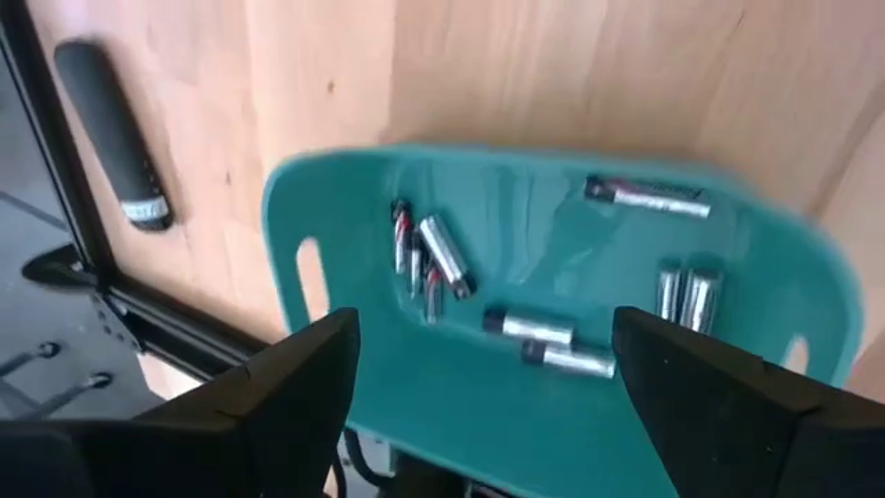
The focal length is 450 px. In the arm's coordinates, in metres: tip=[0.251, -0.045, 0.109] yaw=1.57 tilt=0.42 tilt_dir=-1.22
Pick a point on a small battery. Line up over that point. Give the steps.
Small battery: at (517, 324)
Spot straight below the gripper: (570, 183)
Offset right in the picture ≈ -0.018 m
Offset up in the picture ≈ -0.082 m
Picture right, in the arm's axes = (cos(yaw), sin(yaw)) = (cos(1.57), sin(1.57)) = (0.001, 1.000)
Picture up, in the arm's axes = (-sin(yaw), cos(yaw)) = (-1.000, 0.001)
Move = offset right · picture right + offset up · picture up = -0.018 · (0.001, 1.000) + (-0.082) · (-1.000, 0.001) = (0.082, -0.018) m
New position = tip + move = (0.251, -0.045) + (0.082, -0.018) = (0.333, -0.063) m
Distance to move = √(0.082² + (-0.018)²) = 0.084 m
Lined up already (within 0.02 m)? 0.084 ≥ 0.02, so no
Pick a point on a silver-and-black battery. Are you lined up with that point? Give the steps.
Silver-and-black battery: at (701, 281)
Spot straight below the gripper: (570, 183)
Offset right in the picture ≈ 0.062 m
Offset up in the picture ≈ -0.034 m
Picture right, in the arm's axes = (cos(yaw), sin(yaw)) = (cos(1.57), sin(1.57)) = (0.001, 1.000)
Picture up, in the arm's axes = (-sin(yaw), cos(yaw)) = (-1.000, 0.001)
Move = offset right · picture right + offset up · picture up = 0.062 · (0.001, 1.000) + (-0.034) · (-1.000, 0.001) = (0.034, 0.062) m
New position = tip + move = (0.251, -0.045) + (0.034, 0.062) = (0.285, 0.017) m
Distance to move = √(0.034² + 0.062²) = 0.071 m
Lined up (within 0.02 m)? 0.071 ≥ 0.02, so no
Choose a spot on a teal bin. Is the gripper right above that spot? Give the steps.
Teal bin: at (535, 429)
Spot straight below the gripper: (570, 183)
Offset right in the picture ≈ 0.003 m
Offset up in the picture ≈ -0.123 m
Picture right, in the arm's axes = (cos(yaw), sin(yaw)) = (cos(1.57), sin(1.57)) = (0.001, 1.000)
Picture up, in the arm's axes = (-sin(yaw), cos(yaw)) = (-1.000, 0.001)
Move = offset right · picture right + offset up · picture up = 0.003 · (0.001, 1.000) + (-0.123) · (-1.000, 0.001) = (0.123, 0.003) m
New position = tip + move = (0.251, -0.045) + (0.123, 0.003) = (0.374, -0.042) m
Distance to move = √(0.123² + 0.003²) = 0.123 m
Lined up (within 0.02 m)? 0.123 ≥ 0.02, so no
